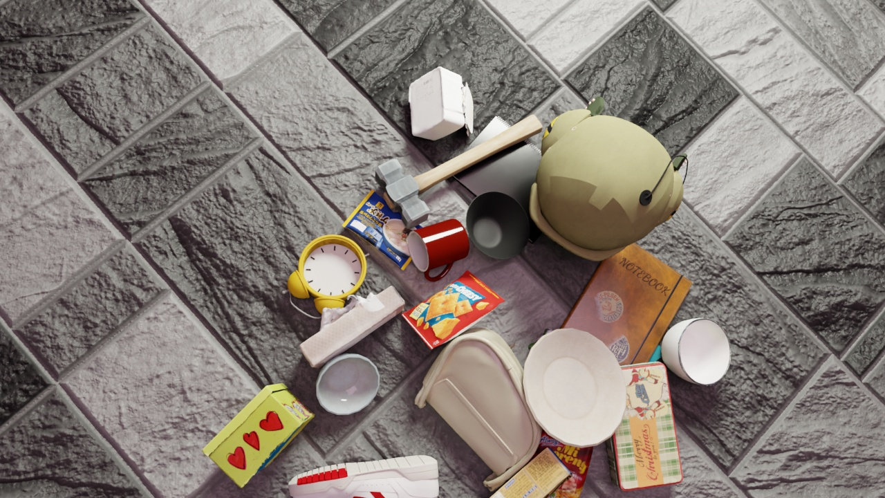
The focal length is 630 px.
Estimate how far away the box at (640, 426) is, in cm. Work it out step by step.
Edge pixels: (630, 364), (649, 487)
Physical size ≈ 21.2 cm
Size in the image = √((649 − 630)² + (487 − 364)²) = 124 px
Distance = focal length × physical size ÷ size in the image = 630 × 21.2 ÷ 124 = 107.7 cm
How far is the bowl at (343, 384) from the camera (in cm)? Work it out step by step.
Edge pixels: (315, 384), (379, 384)
Physical size ≈ 10.6 cm
Size in the image = 379 − 315 = 64 px
Distance = focal length × physical size ÷ size in the image = 630 × 10.6 ÷ 64 = 104.3 cm
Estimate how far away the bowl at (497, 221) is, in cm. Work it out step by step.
Edge pixels: (497, 192), (497, 259)
Physical size ≈ 12.0 cm
Size in the image = 259 − 192 = 67 px
Distance = focal length × physical size ÷ size in the image = 630 × 12.0 ÷ 67 = 112.8 cm
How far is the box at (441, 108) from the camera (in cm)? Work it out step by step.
Edge pixels: (439, 66), (438, 139)
Physical size ≈ 13.4 cm
Size in the image = √((439 − 438)² + (139 − 66)²) = 73 px
Distance = focal length × physical size ÷ size in the image = 630 × 13.4 ÷ 73 = 115.6 cm
